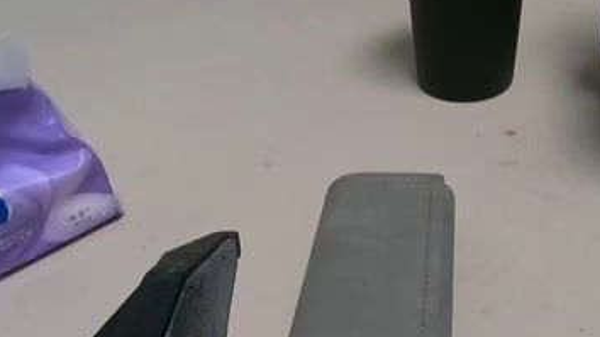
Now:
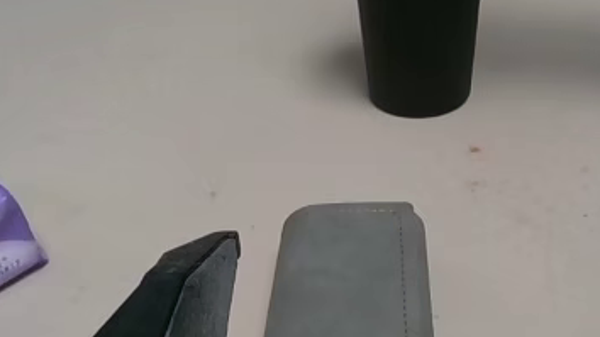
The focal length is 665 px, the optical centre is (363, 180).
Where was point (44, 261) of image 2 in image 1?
[120, 214]
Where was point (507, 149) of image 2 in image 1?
[542, 134]
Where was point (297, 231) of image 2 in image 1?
[338, 195]
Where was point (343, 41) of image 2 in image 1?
[398, 31]
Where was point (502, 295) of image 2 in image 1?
[522, 262]
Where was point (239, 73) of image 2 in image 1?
[299, 57]
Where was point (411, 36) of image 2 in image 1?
[455, 25]
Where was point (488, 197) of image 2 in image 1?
[519, 176]
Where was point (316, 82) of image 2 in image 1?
[369, 67]
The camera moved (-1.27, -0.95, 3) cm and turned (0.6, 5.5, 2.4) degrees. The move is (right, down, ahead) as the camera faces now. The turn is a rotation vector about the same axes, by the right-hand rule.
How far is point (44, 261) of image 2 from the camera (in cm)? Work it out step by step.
Match in image 1: (120, 214)
Lens distortion: small
Corrected for the turn = (120, 214) rotated by (-0.6, -5.5, -2.4) degrees = (46, 234)
Disparity in y = 234 - 261 = -27 px
Pixels from centre = 234 - 180 = 54 px
Depth = (focal length * move down - pixels from centre * move ahead) / disparity = (665 * (-0.95) - 54 * 3) / (-27) = (-631.75 - 162) / (-27) = -793.75 / (-27) = 29.4 cm
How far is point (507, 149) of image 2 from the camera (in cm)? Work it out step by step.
Match in image 1: (542, 134)
Lens distortion: small
Corrected for the turn = (542, 134) rotated by (-0.6, -5.5, -2.4) degrees = (473, 136)
Disparity in x = 473 - 507 = -34 px
Pixels from centre = 473 - 363 = 110 px
Depth = (focal length * move right - pixels from centre * move ahead) / disparity = (665 * (-1.27) - 110 * 3) / (-34) = (-844.55 - 330) / (-34) = -1174.55 / (-34) = 34.5 cm
